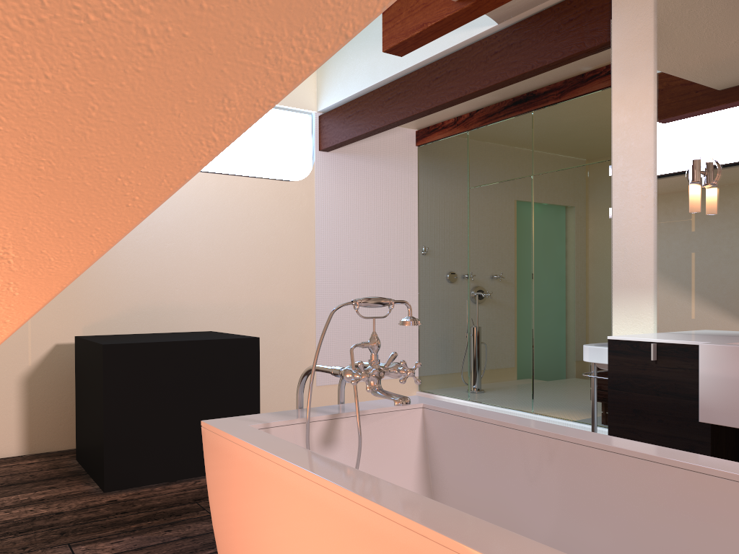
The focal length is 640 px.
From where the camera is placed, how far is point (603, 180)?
4214 mm

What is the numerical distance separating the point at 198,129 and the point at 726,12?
272 cm

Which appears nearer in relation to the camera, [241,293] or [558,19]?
[558,19]

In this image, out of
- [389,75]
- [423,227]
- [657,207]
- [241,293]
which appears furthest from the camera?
[423,227]

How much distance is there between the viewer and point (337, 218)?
211 inches

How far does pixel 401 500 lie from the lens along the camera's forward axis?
1.15 meters

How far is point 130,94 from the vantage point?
517 millimetres

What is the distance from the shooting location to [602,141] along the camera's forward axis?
4227mm

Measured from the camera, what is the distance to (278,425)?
73.1 inches

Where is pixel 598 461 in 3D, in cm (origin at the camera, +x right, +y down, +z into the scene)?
(56, 39, 158)

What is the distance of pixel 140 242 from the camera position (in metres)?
4.46

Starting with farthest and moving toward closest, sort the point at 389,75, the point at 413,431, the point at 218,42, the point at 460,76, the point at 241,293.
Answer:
the point at 241,293 → the point at 389,75 → the point at 460,76 → the point at 413,431 → the point at 218,42

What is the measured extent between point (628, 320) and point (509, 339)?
203cm

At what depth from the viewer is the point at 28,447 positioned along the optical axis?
13.4ft

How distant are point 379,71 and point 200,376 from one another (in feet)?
8.17

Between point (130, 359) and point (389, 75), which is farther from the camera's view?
point (389, 75)

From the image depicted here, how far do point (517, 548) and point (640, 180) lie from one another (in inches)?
92.1

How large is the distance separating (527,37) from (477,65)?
0.38 meters

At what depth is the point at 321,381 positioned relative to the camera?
17.3 feet

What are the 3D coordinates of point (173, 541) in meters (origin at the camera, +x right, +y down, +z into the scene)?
(-0.82, 1.00, 2.67)

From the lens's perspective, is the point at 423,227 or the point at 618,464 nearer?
the point at 618,464

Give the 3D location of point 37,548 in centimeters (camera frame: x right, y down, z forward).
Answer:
(-135, 100, 260)

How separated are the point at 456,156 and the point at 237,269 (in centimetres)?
207
